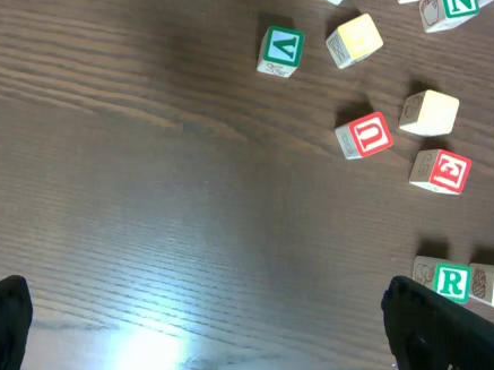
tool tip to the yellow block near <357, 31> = 281 mm.
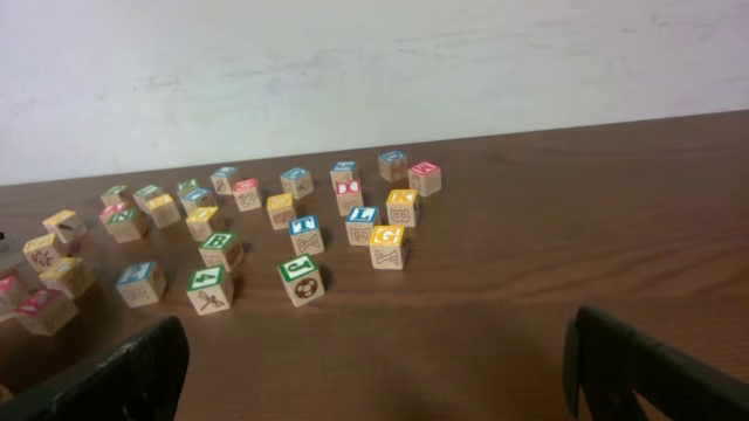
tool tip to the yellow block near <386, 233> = 263 mm.
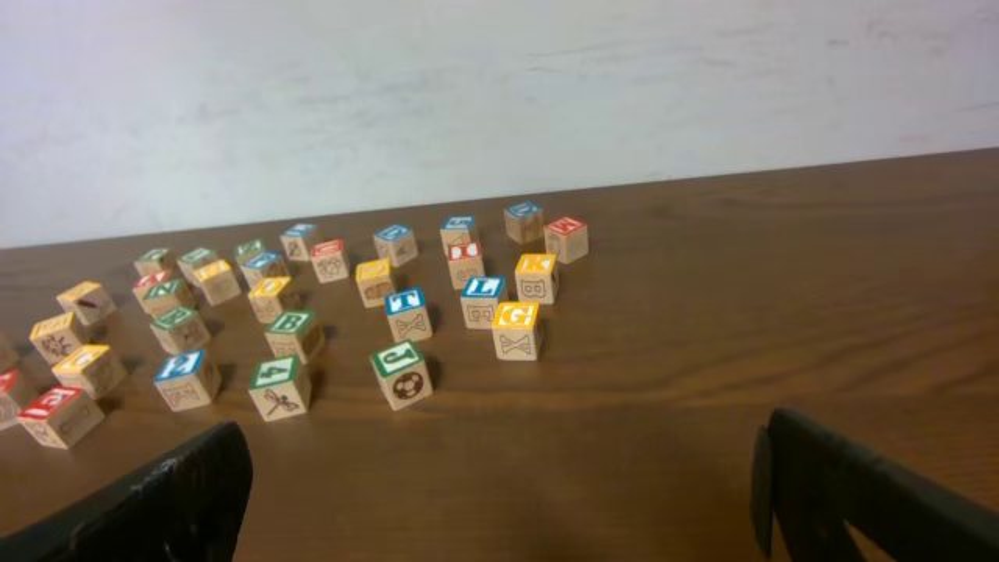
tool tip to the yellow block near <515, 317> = 258 mm.
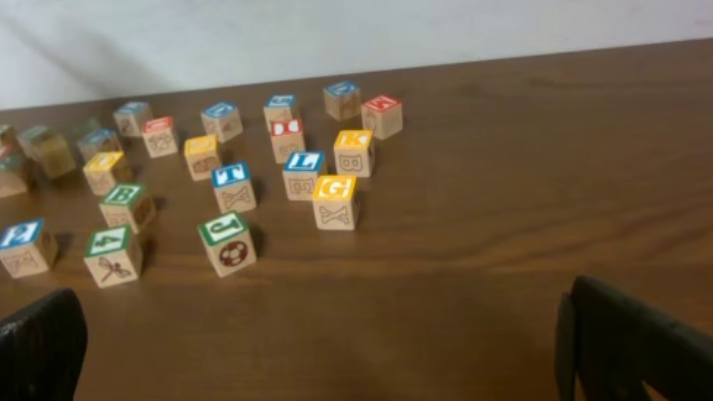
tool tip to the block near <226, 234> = 242 mm.
